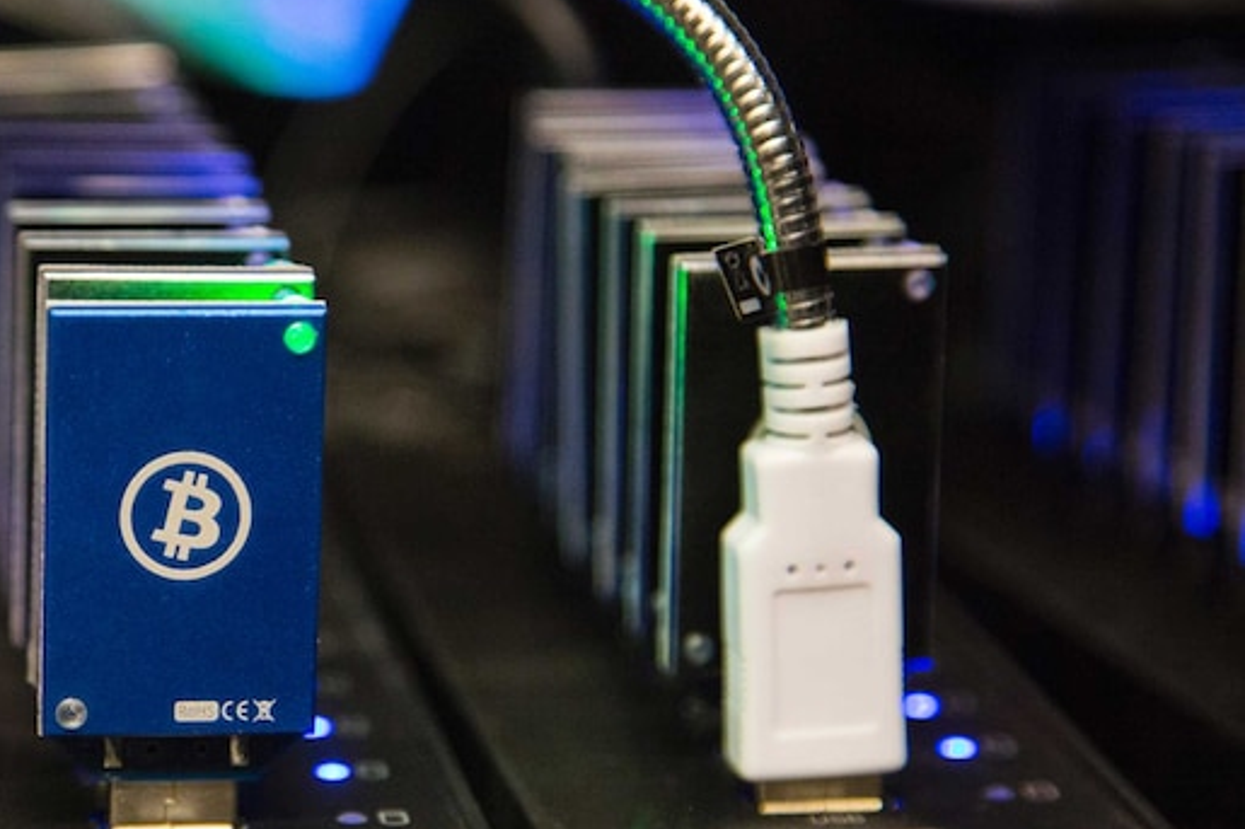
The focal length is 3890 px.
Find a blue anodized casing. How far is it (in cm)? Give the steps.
Pixel: (182, 518)
Edges: (168, 735), (192, 305)
Size in pixels = sqrt((192 - 168)^2 + (735 - 305)^2) = 431 px
Real size ≈ 4.0 cm
Distance = focal length * real size / size in pixels = 3890 * 4.0 / 431 = 36.1 cm
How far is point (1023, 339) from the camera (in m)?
0.505
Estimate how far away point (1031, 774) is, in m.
0.391
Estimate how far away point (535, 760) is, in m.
0.395
